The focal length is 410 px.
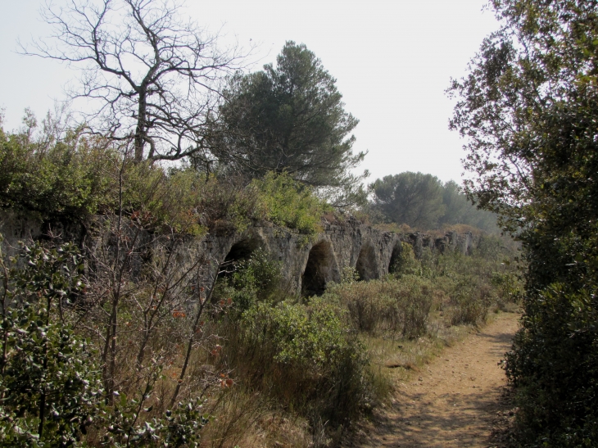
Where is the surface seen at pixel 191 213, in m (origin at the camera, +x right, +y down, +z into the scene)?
(-1.77, -0.18, 6.75)

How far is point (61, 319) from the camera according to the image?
7.43 ft

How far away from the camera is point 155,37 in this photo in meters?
10.1

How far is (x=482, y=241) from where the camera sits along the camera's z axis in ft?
98.9

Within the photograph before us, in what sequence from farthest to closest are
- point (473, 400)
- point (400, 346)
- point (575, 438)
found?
point (400, 346), point (473, 400), point (575, 438)

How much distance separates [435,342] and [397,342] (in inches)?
42.9

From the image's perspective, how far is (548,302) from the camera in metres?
3.64

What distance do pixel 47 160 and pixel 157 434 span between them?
12.5 ft

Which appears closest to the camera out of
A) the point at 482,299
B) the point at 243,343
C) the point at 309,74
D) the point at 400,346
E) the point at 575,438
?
the point at 575,438

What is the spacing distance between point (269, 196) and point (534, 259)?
604cm

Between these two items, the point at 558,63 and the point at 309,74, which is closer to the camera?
the point at 558,63

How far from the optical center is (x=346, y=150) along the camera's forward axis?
17.1 m

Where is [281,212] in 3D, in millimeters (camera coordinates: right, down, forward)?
(-437, -285, 10180)

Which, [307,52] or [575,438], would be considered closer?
[575,438]

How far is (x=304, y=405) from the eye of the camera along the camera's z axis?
4.68 meters

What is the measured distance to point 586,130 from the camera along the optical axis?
108 inches

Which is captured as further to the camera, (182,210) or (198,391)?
(182,210)

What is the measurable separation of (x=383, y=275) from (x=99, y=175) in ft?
43.3

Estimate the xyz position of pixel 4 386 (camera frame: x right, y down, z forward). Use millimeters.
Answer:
(-1175, 650, 1636)

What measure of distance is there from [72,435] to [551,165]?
11.9ft

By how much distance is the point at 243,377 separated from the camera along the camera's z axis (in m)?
4.48

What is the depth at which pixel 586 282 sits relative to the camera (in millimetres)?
2963

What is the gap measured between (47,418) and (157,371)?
0.60 meters
